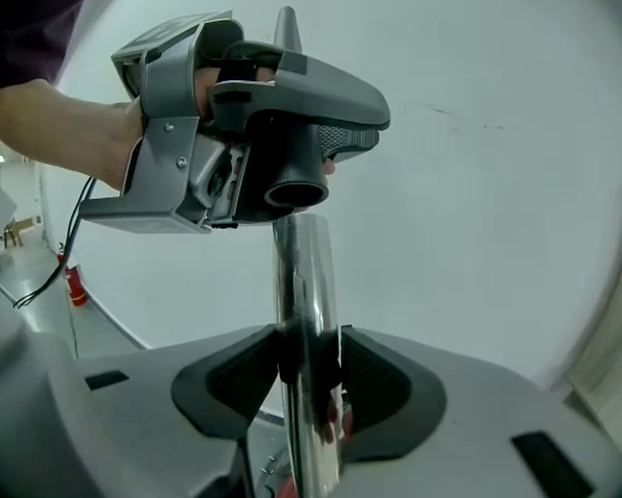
Prompt: depth of the wand at (308, 285)
(Unit: meters) Leave out the unit.
Response: 0.081

Prompt: depth of the spot at (311, 351)
(Unit: meters) Leave out the unit.
Response: 0.077

Prompt: depth of the spot at (438, 217)
(Unit: meters) Leave out the unit.
Response: 0.234

